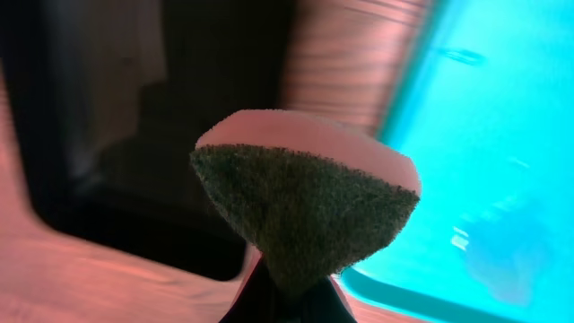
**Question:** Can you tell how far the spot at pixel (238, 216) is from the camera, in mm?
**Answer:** ~71 mm

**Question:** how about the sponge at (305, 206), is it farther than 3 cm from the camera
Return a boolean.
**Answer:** true

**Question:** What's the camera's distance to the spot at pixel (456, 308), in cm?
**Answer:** ~26.1 cm

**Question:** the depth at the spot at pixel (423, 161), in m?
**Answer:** ~0.209 m

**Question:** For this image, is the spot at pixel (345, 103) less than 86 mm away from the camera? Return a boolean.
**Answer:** false

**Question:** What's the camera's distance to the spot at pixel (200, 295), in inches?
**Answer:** ~12.4 in

